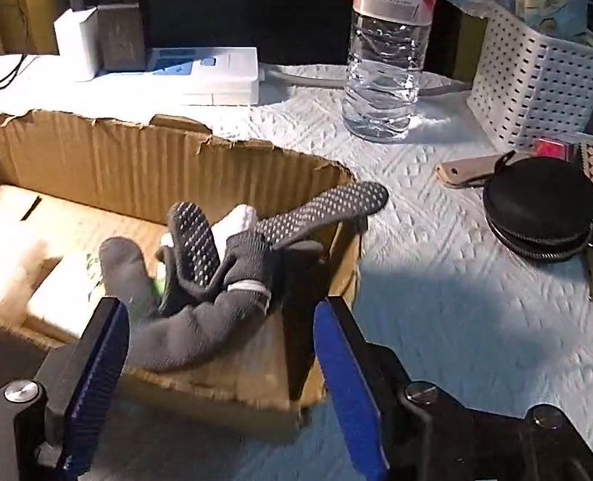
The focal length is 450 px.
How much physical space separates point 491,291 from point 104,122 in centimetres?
25.1

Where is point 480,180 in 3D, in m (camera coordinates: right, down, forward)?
(0.146, -0.043, 0.329)

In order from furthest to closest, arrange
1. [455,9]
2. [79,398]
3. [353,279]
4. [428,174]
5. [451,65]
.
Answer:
[451,65] → [455,9] → [428,174] → [353,279] → [79,398]

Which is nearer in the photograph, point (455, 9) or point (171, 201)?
point (171, 201)

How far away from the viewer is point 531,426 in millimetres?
74

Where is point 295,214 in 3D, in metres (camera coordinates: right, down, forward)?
(0.000, -0.012, 0.208)

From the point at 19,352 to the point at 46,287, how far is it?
1.70 inches

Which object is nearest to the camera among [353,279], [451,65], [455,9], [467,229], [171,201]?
[353,279]

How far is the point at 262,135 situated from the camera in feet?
1.139

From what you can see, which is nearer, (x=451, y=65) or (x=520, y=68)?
(x=520, y=68)

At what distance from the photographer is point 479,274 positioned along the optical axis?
10.59 inches

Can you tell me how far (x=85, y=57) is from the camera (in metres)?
0.325

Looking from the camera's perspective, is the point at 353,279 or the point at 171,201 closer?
the point at 353,279

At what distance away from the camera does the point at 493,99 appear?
36.5 cm

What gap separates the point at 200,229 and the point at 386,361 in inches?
5.46

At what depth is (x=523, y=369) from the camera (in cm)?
22.5

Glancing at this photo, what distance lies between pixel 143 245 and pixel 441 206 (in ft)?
0.670

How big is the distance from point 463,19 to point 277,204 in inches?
30.69

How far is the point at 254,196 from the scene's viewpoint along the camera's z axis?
240mm

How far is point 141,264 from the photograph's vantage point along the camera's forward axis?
209 mm

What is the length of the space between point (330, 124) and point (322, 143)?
0.030 metres

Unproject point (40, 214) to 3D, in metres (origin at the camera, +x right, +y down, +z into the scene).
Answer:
(-0.166, -0.014, 0.258)

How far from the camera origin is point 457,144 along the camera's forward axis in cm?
36.5
